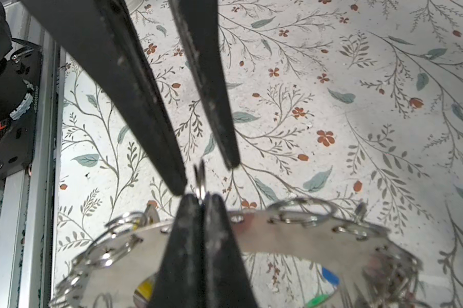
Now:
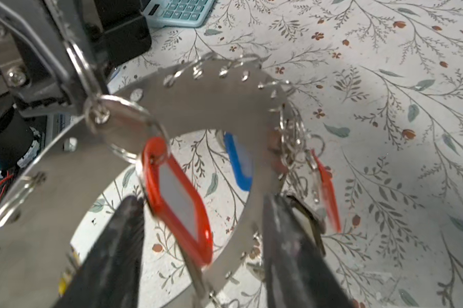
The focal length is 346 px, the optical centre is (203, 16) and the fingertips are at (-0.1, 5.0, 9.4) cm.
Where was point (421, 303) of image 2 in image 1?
[421, 270]
